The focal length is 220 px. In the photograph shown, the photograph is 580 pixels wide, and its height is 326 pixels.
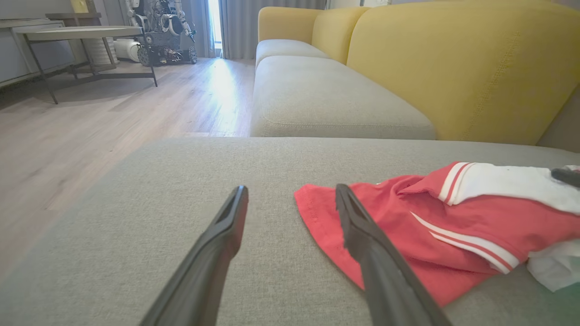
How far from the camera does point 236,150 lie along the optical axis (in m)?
0.392

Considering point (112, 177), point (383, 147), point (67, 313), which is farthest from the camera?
point (383, 147)

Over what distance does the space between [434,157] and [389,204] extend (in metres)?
0.222

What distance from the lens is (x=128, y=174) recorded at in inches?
13.04

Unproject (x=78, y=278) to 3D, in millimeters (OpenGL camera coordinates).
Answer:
(-196, -98, -194)

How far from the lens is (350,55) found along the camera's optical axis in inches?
57.55

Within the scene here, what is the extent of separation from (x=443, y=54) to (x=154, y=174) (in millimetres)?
875

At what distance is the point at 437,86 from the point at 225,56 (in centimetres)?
340.1

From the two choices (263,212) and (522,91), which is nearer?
(263,212)

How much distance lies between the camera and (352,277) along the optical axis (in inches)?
7.75

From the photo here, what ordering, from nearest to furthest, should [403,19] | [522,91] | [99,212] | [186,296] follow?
[186,296] < [99,212] < [522,91] < [403,19]

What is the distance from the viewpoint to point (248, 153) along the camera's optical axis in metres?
0.380

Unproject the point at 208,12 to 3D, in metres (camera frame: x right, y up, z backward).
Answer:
(-1.145, 2.255, -3.023)

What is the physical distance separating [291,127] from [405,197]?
400 mm

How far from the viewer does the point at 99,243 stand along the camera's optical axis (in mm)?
226

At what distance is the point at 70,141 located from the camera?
3.625ft

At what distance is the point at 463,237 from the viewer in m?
0.210

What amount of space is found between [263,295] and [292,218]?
0.089 m

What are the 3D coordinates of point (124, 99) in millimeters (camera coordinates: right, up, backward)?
(-1263, 562, -1646)

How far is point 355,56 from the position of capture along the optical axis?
1.373 m

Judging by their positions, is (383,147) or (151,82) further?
(151,82)

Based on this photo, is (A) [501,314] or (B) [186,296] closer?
(B) [186,296]

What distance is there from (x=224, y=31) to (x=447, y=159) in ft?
12.160
